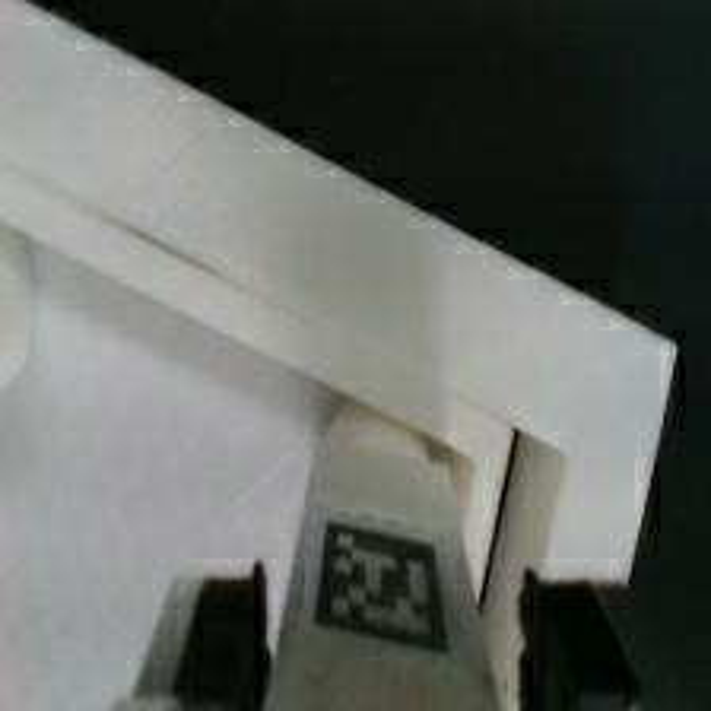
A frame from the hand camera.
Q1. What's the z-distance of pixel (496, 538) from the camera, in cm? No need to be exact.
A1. Depth: 13cm.

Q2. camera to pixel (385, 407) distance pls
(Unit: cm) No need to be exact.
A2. Approximately 11cm.

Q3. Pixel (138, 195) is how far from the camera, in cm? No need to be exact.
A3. Close to 11cm.

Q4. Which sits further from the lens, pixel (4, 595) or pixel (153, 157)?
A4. Pixel (4, 595) is the more distant one.

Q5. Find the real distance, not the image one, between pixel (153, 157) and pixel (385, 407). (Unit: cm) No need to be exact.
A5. Somewhere around 6cm.

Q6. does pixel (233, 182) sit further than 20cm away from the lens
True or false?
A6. False.

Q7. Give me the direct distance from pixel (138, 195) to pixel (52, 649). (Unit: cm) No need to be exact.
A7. Estimated: 9cm.

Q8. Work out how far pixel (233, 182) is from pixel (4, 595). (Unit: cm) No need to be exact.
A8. The distance is about 11cm.

